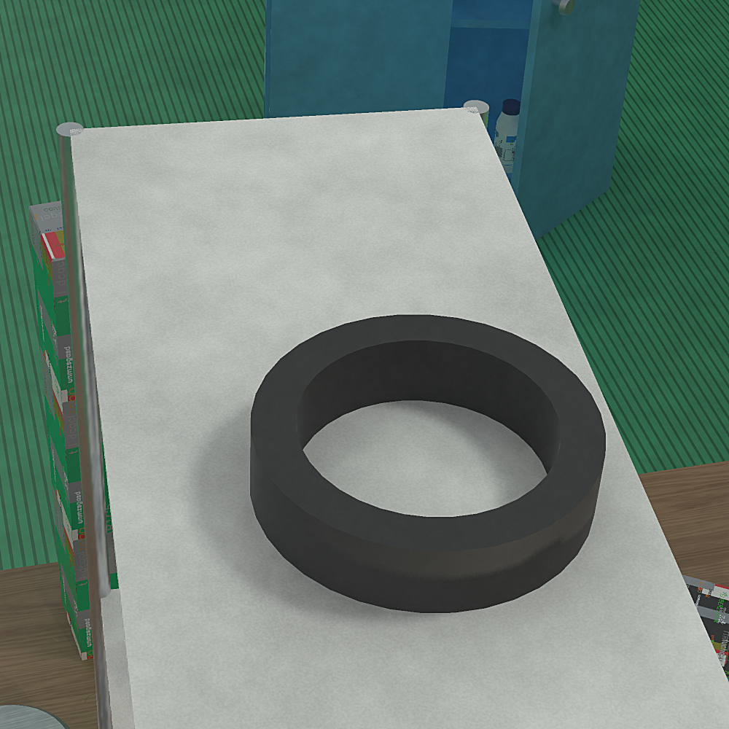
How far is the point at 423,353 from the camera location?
541mm

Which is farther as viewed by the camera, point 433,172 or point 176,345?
point 433,172

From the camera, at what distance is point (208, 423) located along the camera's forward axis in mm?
540

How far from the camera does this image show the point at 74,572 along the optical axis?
1.071 m

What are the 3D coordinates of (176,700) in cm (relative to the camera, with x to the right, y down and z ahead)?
(-4.8, 8.6, 45.7)

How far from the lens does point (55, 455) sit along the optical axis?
1.052m

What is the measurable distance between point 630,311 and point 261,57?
908 mm

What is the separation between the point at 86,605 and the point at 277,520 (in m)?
0.623

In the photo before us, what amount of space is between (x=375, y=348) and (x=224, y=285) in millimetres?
80

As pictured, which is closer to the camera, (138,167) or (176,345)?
(176,345)

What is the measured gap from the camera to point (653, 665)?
47.4 cm

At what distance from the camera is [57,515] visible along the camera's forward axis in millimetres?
1095

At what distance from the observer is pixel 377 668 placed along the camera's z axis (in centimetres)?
46.9

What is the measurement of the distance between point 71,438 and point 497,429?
502 mm

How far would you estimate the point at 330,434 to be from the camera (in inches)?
21.21

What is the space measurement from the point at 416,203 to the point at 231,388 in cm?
12.2

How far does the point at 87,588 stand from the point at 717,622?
40.6 centimetres

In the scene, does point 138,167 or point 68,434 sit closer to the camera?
point 138,167

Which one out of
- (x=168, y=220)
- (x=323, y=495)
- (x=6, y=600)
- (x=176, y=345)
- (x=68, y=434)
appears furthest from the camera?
(x=6, y=600)

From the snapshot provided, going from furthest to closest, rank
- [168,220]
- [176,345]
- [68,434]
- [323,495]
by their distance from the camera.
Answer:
[68,434]
[168,220]
[176,345]
[323,495]

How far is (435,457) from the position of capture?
1.749ft

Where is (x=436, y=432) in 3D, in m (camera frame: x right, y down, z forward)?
(0.022, 0.021, 0.542)

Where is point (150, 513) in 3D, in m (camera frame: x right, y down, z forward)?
(-0.061, 0.043, 0.509)
